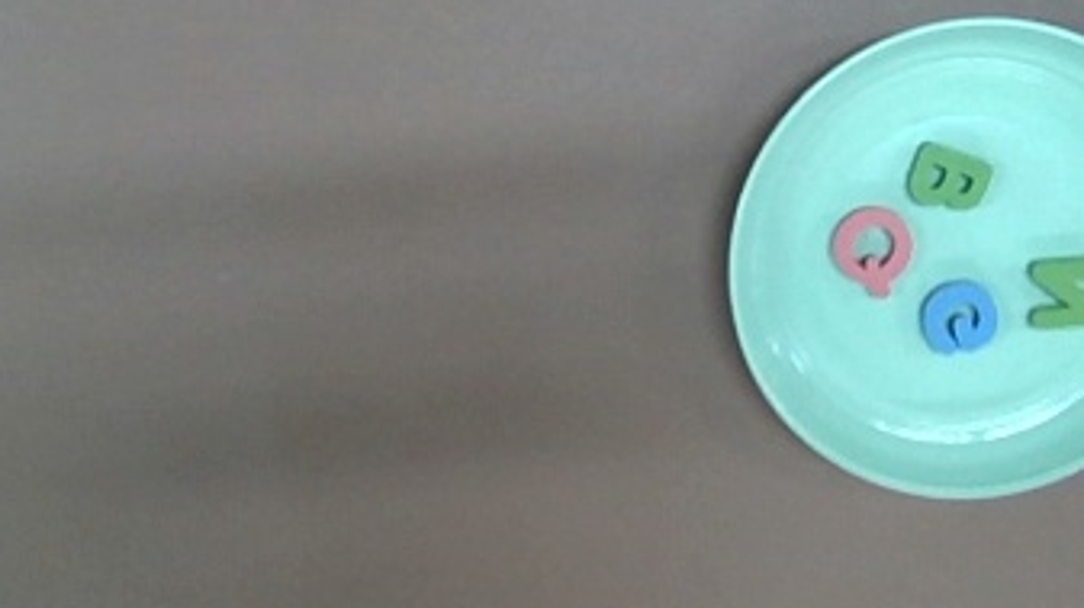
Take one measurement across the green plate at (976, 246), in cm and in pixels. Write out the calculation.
Actual size ≈ 19.7 cm
Edges: (976, 20), (976, 497)
Apparent size = 497 - 20 = 477 px
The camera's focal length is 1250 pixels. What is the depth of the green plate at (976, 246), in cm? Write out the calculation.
Depth = focal length * actual size / apparent size = 1250 * 19.7 / 477 = 51.6 cm
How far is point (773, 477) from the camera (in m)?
0.550
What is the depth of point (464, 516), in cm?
56.0
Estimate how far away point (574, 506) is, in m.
0.557
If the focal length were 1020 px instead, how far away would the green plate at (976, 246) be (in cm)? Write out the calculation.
Depth = focal length * actual size / apparent size = 1020 * 19.7 / 477 = 42.1 cm
